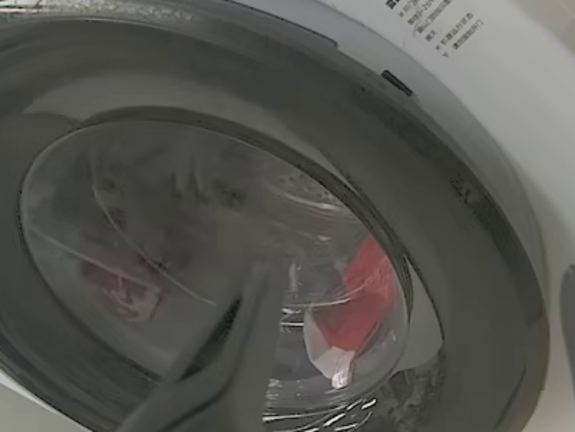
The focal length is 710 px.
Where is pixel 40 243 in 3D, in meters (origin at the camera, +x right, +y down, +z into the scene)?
(-0.180, 0.019, 0.560)

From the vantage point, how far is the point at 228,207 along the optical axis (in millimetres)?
560

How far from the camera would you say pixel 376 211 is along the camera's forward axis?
0.390 meters

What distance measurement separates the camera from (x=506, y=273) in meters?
0.372

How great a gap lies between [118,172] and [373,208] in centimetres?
22.8

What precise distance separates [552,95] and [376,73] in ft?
0.311

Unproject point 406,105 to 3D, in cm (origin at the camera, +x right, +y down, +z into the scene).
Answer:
(5.8, -5.4, 33.6)

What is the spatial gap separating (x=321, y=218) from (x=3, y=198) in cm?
22.1

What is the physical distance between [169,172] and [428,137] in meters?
0.250

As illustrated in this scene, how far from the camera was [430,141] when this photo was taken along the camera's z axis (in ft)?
1.104

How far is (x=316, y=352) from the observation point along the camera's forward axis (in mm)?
592

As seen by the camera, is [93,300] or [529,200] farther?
[93,300]

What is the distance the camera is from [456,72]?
0.359 metres

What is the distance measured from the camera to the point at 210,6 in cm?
33.7

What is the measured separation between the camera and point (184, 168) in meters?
0.528

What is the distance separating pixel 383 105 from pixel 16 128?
0.790 ft

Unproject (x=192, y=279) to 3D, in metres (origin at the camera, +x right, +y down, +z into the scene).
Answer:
(-0.078, 0.053, 0.626)

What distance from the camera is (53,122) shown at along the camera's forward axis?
1.477 feet

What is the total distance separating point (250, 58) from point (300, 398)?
1.096 ft
